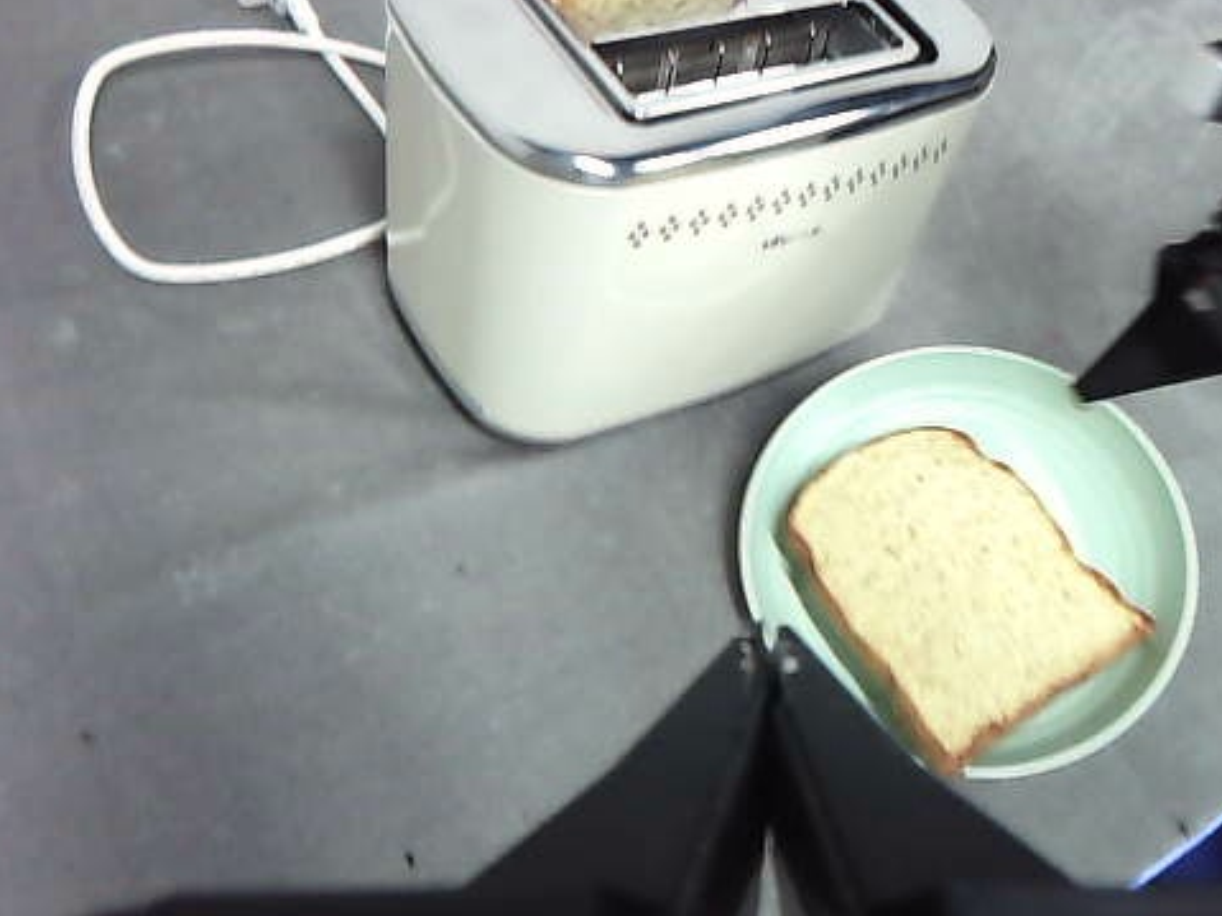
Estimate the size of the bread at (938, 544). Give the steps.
Real size ≈ 14.4 cm
Endpoints: (867, 444), (1048, 700)
Apparent size = √((1048 - 867)² + (700 - 444)²) = 314 px
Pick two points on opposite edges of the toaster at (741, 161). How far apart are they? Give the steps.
Real size ≈ 25.1 cm
Endpoints: (387, 196), (959, 141)
Apparent size = √((959 - 387)² + (196 - 141)²) = 575 px
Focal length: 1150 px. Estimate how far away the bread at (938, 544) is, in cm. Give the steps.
Distance = focal length × real size / apparent size = 1150 × 14.4 / 314 = 52.7 cm
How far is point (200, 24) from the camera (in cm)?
67.0
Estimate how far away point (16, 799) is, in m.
0.400
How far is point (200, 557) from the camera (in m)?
0.471
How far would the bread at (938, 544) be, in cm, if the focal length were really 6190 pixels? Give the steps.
Distance = focal length × real size / apparent size = 6190 × 14.4 / 314 = 283.9 cm
